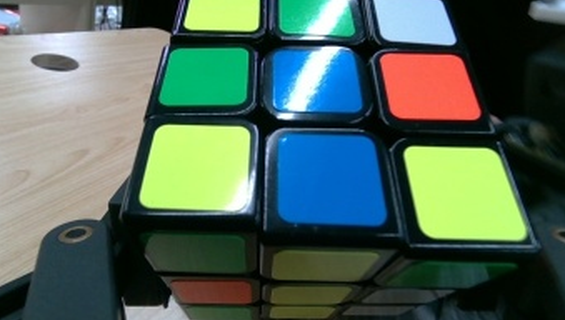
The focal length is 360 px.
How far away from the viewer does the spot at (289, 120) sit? about 7.1 cm
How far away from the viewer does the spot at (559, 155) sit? about 14.6 cm
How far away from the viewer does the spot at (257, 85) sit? about 7.6 cm
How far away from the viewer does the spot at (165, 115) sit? about 7.0 cm
